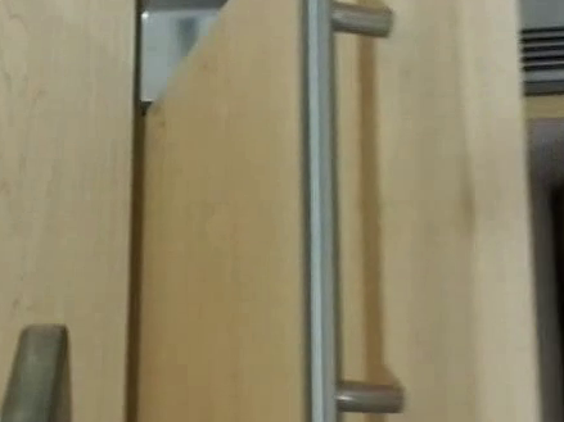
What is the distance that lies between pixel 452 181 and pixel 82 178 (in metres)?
0.404

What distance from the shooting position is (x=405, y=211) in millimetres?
300

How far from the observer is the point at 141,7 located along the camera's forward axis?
2.200 ft

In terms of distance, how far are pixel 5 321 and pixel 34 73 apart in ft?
0.591

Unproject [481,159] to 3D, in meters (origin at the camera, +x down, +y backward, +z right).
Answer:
(-0.014, -0.274, 0.054)

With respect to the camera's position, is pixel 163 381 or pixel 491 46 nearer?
pixel 491 46

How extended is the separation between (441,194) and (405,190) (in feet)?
0.060

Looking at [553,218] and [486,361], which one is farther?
[553,218]

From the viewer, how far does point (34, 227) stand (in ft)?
2.072

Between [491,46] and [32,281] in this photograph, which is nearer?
[491,46]

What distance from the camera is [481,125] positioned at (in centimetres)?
27.8

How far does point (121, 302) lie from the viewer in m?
0.615

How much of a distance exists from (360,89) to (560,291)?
472 millimetres

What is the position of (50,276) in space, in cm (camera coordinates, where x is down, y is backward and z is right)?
(4.4, -62.1, -15.6)

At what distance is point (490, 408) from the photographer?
10.08 inches

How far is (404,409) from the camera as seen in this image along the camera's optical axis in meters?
0.283

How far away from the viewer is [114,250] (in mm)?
625
